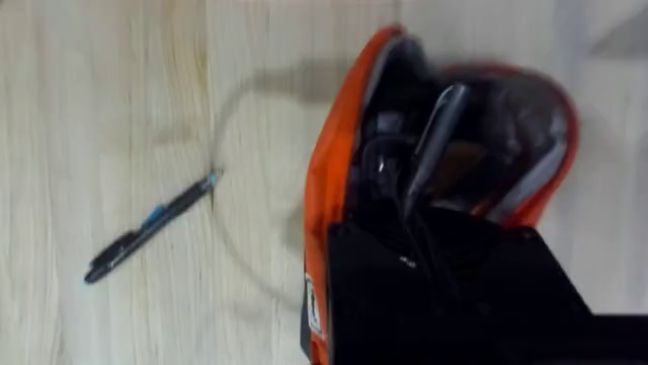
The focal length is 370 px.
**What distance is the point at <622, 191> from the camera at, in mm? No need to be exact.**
233

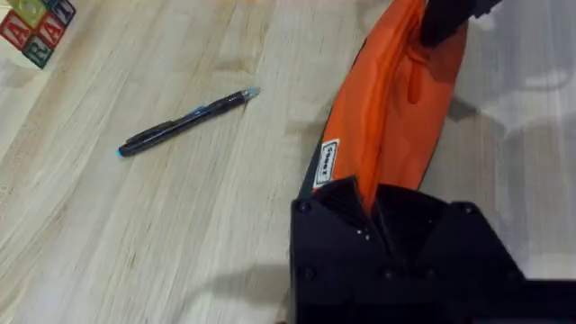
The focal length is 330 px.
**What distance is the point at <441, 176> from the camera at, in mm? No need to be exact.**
276

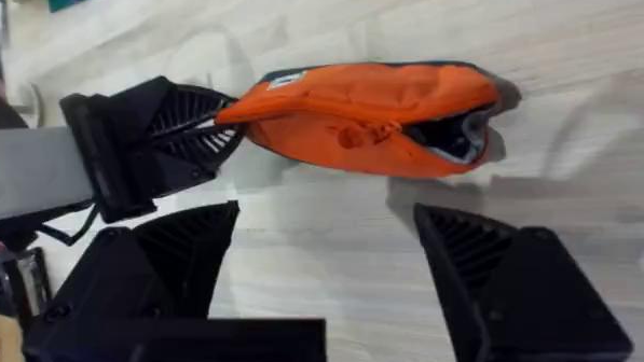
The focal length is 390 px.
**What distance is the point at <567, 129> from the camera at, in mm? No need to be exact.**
269

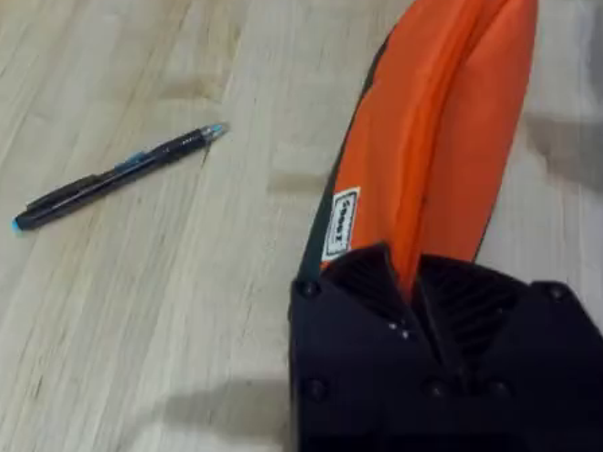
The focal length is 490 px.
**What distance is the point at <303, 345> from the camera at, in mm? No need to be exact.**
125

